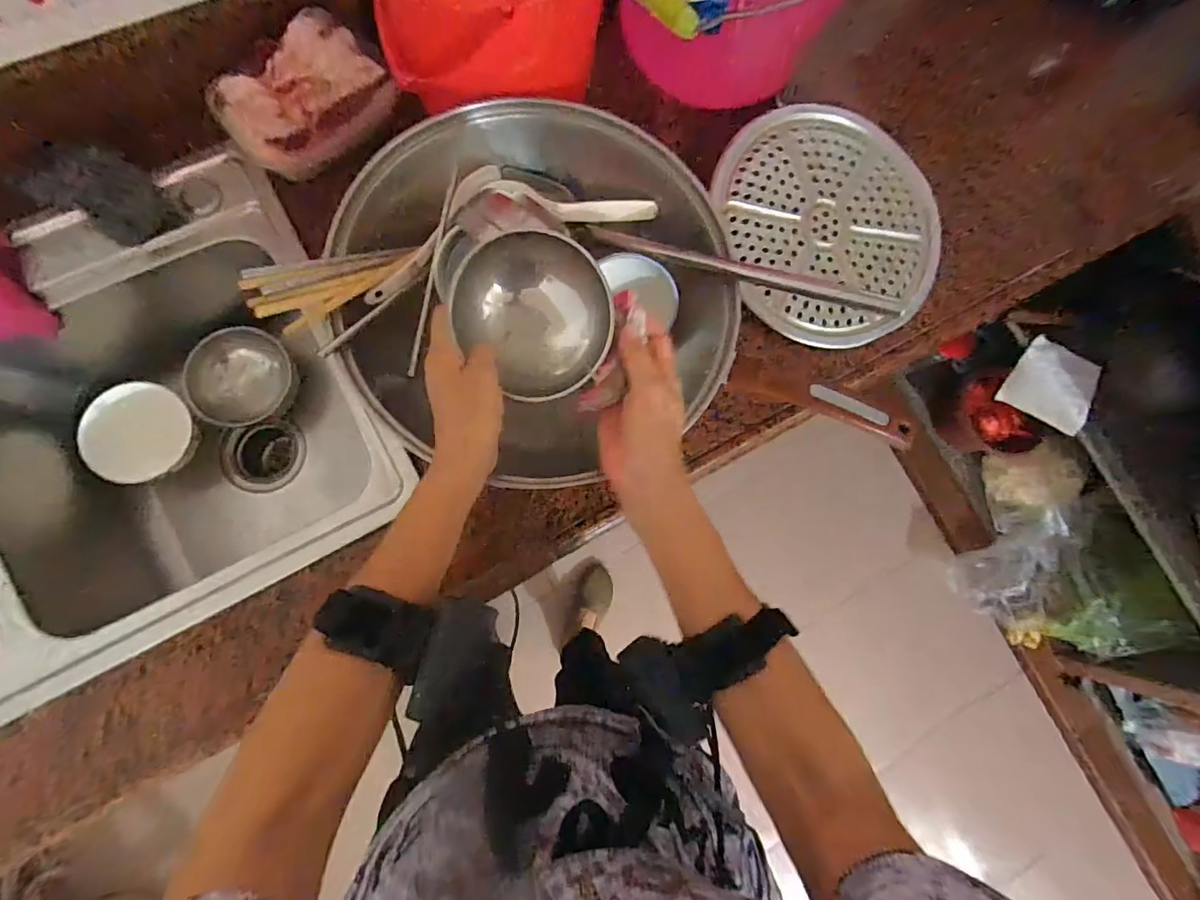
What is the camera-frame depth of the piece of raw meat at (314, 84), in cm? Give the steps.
Opposite edges: (239, 149), (366, 48)
Real size across the line of sight: about 15.4 cm
Size in the image = sqrt((366 - 239)^2 + (149 - 48)^2) = 162 px
Focal length: about 510 px
Depth = focal length * real size / size in the image = 510 * 15.4 / 162 = 48.5 cm
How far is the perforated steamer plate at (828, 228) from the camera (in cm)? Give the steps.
Opposite edges: (825, 104), (825, 350)
Real size across the line of sight: about 26.8 cm
Size in the image = 350 - 104 = 246 px
Depth = focal length * real size / size in the image = 510 * 26.8 / 246 = 55.6 cm
